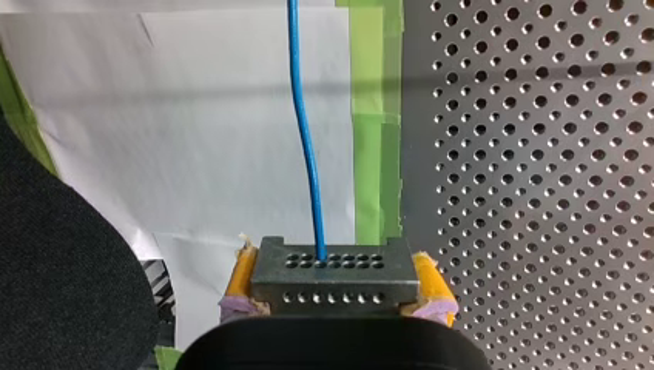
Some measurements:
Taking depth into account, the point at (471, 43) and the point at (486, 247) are 16.7cm apart.
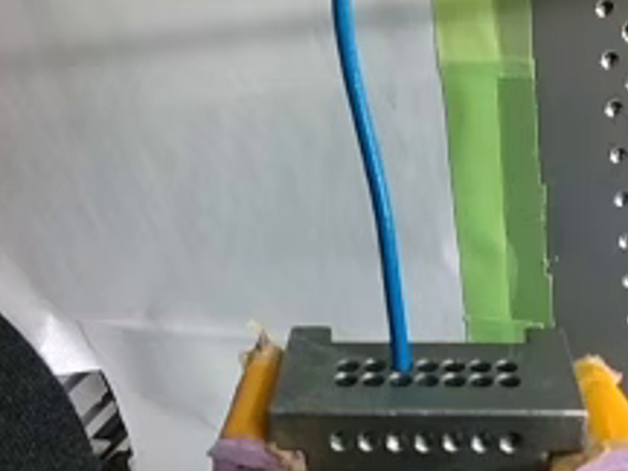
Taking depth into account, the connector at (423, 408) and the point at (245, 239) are 35.6cm apart.
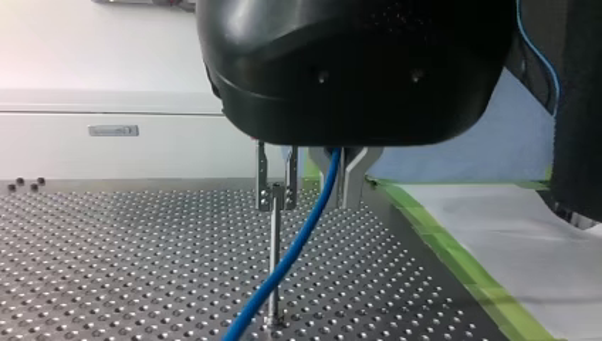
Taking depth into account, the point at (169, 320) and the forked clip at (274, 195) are 14.4cm apart.
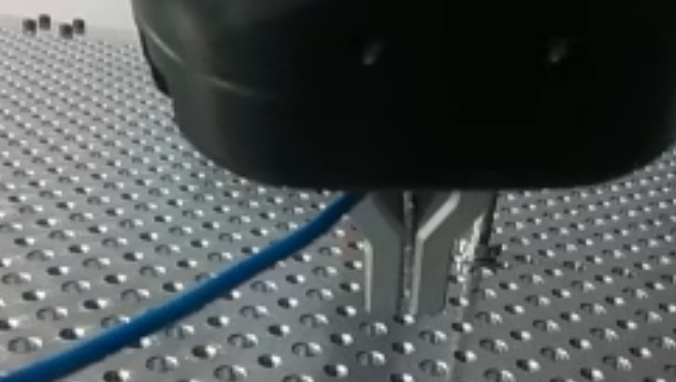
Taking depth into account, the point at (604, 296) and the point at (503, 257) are 4.5cm apart.
